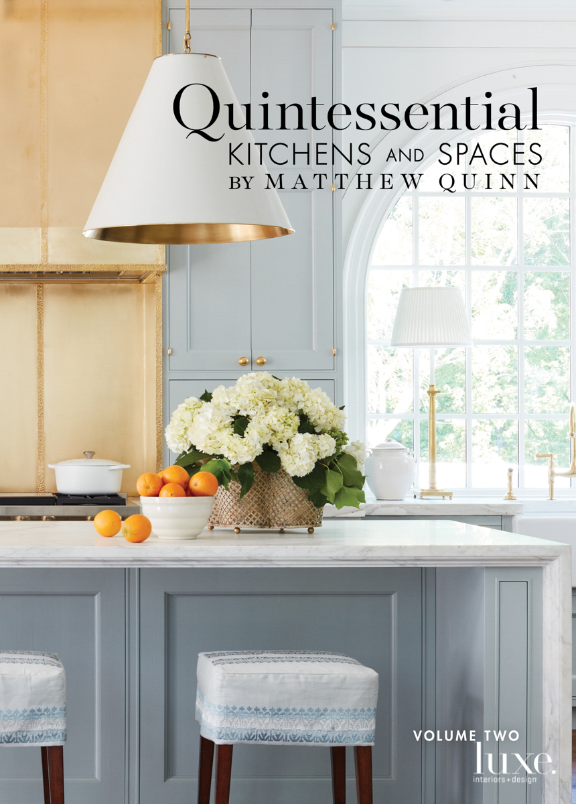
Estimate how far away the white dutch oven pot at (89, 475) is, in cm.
673.5
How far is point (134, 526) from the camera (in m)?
5.031
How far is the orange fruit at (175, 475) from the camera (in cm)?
510.7
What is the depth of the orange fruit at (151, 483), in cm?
509.0
